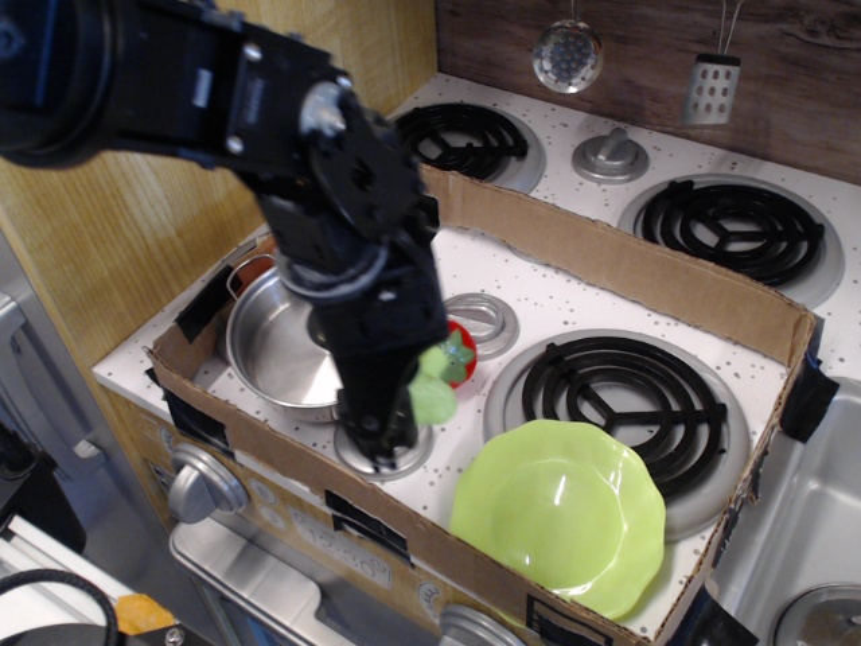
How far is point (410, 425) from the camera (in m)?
0.328
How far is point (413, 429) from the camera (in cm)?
33.4
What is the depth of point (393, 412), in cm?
31.8
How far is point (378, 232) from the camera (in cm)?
26.6
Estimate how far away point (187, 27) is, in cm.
18.3
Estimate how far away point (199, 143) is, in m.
0.202
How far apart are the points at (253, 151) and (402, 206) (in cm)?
7.7
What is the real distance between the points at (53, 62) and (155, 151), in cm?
4.0
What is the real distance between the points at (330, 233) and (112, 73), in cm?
10.8
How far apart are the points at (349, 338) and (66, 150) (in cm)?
15.5
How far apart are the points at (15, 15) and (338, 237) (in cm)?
12.8
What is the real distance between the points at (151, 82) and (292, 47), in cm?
4.1
